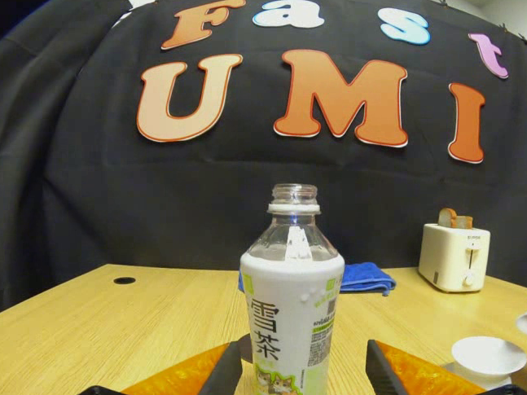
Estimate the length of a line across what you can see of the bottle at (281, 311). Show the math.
Physical size ≈ 4.5 cm
Edges: (248, 311), (334, 311)
Size in pixels = 334 − 248 = 86 px
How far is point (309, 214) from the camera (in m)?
0.138
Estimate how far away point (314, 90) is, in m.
0.536
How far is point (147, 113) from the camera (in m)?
0.507
